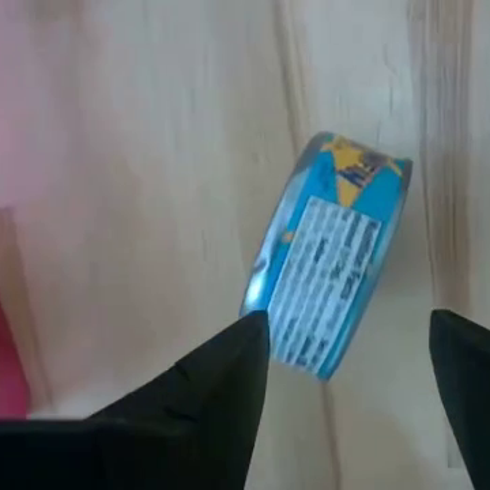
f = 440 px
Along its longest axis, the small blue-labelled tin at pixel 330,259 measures 7.0 cm.
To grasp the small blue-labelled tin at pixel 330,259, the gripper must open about 3.4 cm.
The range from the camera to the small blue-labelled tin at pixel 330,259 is 12.3 cm.
